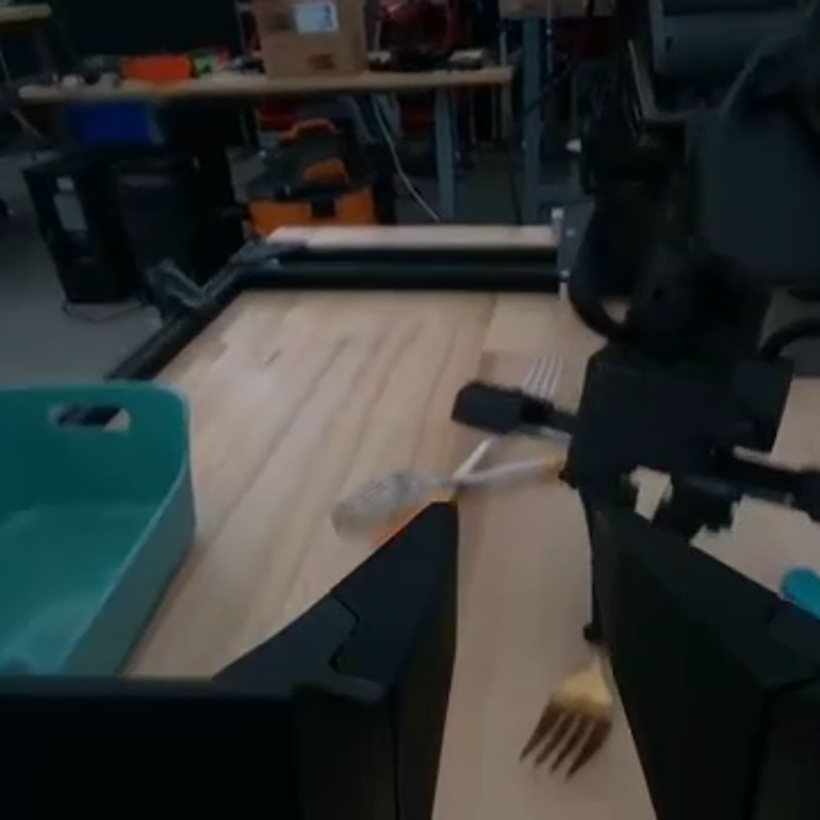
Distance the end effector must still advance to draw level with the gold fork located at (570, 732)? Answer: ~0.132 meters.
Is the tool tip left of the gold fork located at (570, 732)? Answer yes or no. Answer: Yes.
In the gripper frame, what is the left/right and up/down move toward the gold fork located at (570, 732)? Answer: Right: 0.028 meters; down: 0.159 meters.
